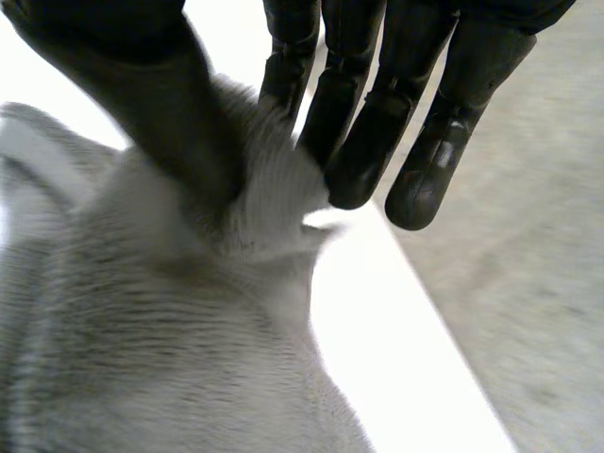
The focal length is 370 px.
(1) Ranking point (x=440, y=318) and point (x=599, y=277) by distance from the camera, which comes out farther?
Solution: point (x=440, y=318)
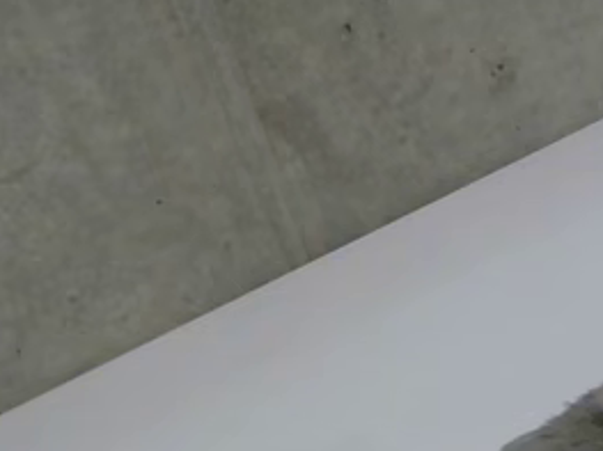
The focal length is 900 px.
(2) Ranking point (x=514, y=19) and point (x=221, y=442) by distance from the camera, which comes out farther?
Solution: point (x=514, y=19)
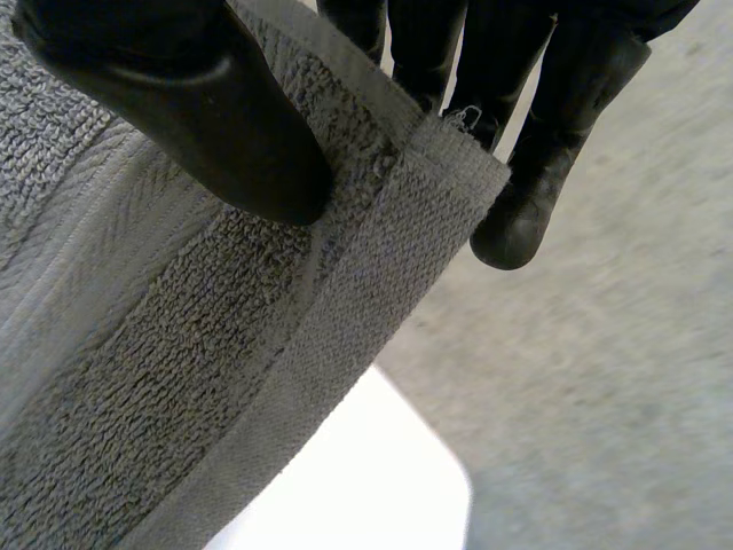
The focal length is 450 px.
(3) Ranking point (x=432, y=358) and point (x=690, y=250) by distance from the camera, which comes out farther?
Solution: point (x=432, y=358)
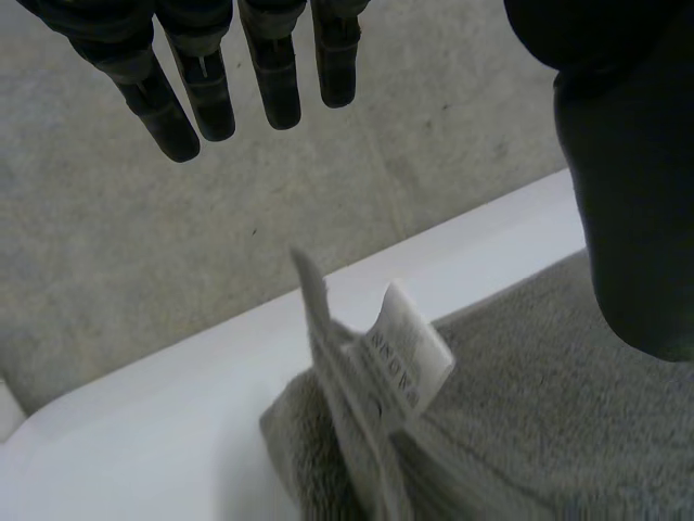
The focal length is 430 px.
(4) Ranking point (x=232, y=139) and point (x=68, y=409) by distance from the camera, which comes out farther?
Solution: point (x=232, y=139)
